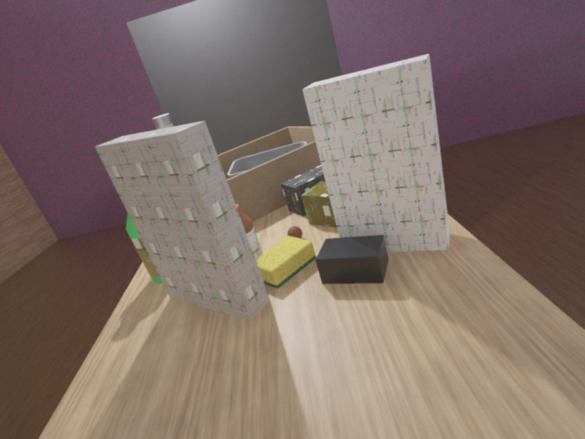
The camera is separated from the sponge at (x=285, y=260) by 0.628 meters.
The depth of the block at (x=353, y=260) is 0.559 meters.
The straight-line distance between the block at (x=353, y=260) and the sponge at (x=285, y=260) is 0.124 meters.
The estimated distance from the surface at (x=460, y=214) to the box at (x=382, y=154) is 1.887 meters.
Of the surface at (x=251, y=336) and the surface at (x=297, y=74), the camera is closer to the surface at (x=251, y=336).
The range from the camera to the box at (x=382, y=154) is 0.555 meters.
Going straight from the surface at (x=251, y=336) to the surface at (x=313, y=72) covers 1.098 meters.
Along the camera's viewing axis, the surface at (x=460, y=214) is 2.231 meters out.
